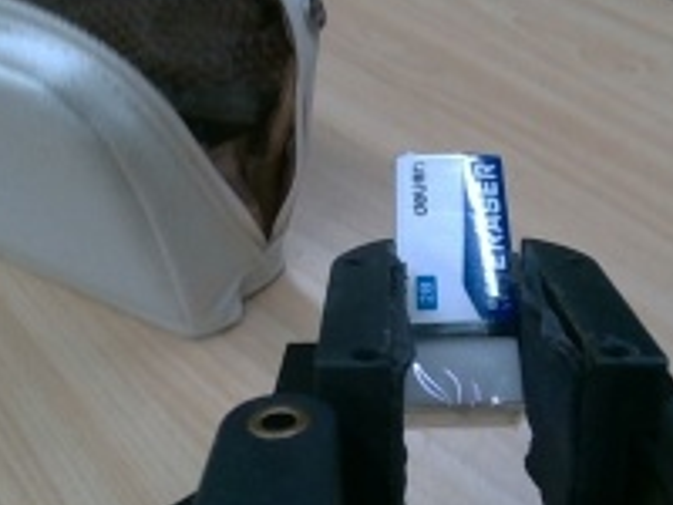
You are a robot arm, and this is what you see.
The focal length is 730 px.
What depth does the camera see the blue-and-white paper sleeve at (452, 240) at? approximately 0.091 m
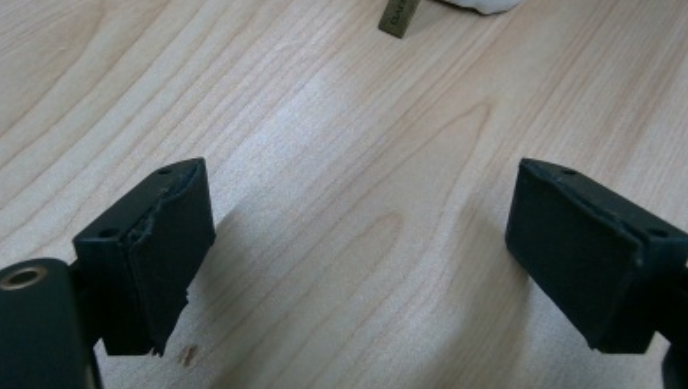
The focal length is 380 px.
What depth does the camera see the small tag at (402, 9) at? approximately 0.128 m
